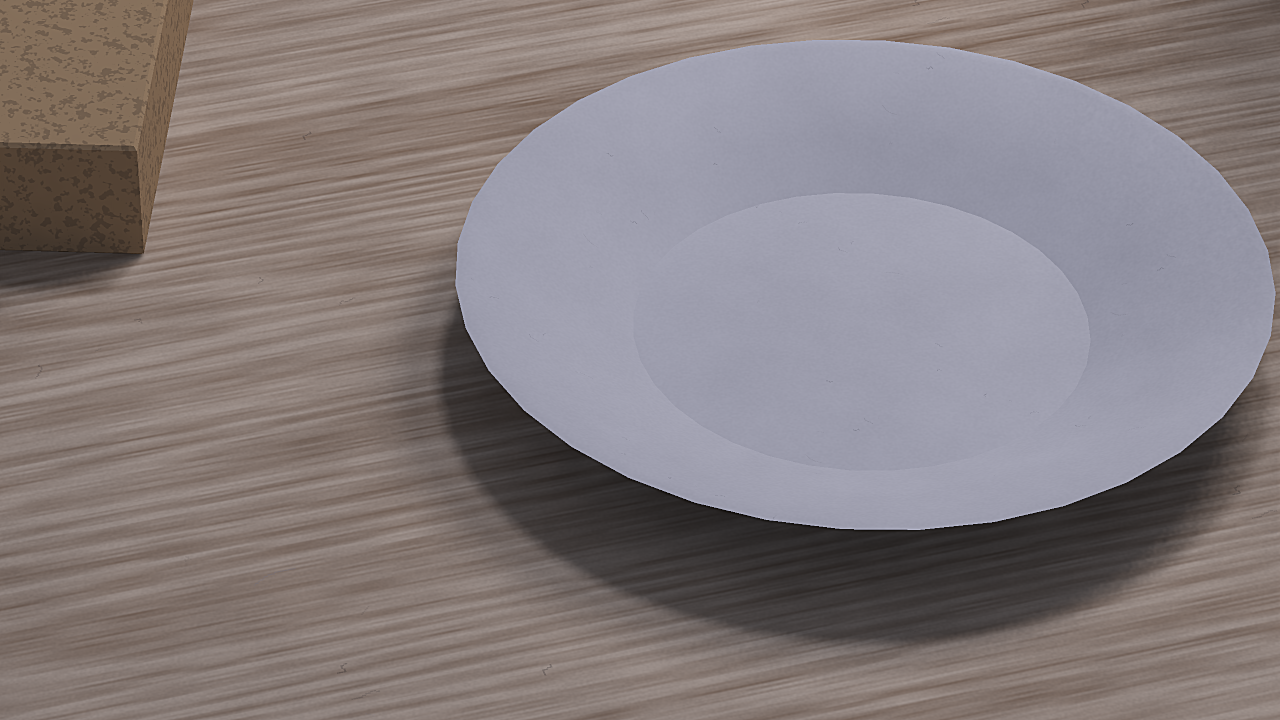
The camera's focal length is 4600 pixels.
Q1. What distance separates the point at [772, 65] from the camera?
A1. ~101 cm

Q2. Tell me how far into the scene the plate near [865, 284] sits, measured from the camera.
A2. ~97 cm

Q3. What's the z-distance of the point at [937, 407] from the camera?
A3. ~93 cm

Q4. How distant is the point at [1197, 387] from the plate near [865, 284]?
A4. ~8 cm

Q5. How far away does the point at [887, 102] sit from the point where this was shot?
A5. ~100 cm

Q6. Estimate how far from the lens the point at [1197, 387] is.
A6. ~92 cm

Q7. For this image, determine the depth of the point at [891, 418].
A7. ~93 cm

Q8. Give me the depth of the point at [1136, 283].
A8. ~96 cm

